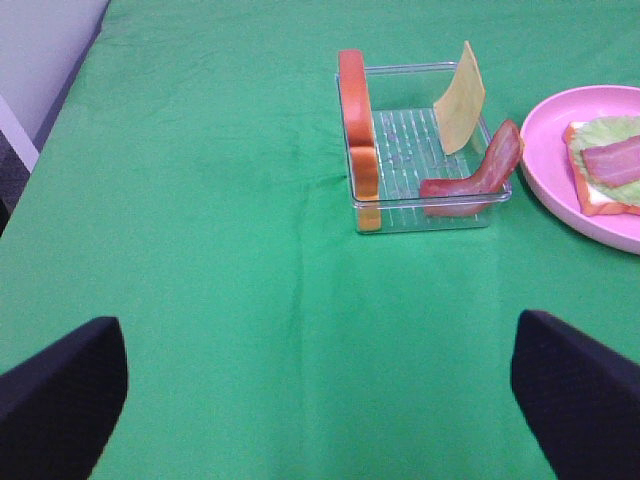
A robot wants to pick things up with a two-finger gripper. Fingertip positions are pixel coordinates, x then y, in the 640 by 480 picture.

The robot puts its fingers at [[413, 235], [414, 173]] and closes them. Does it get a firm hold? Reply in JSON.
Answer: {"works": true}

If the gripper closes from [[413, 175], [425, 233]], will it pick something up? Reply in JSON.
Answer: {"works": true}

